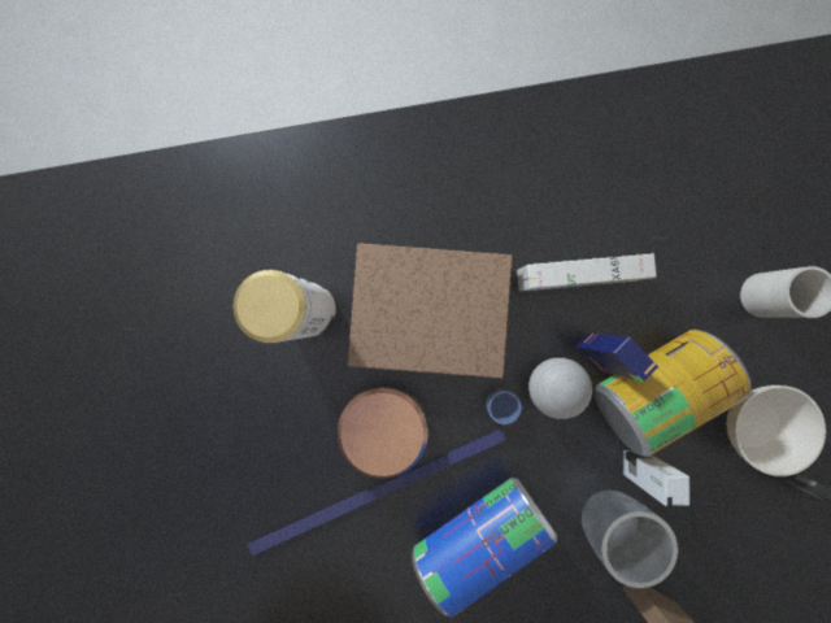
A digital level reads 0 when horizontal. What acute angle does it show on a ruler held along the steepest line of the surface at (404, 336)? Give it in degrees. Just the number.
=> 0
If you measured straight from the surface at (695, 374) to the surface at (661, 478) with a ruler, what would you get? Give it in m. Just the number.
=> 0.09
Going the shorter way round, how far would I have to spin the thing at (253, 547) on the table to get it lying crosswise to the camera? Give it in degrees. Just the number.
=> 24
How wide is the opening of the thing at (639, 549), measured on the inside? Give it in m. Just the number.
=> 0.06
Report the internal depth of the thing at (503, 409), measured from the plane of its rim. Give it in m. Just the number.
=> 0.02
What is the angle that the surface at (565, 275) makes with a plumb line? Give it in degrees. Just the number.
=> 90
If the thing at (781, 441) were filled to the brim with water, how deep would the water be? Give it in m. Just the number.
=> 0.03
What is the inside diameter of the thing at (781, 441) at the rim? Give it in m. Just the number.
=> 0.08
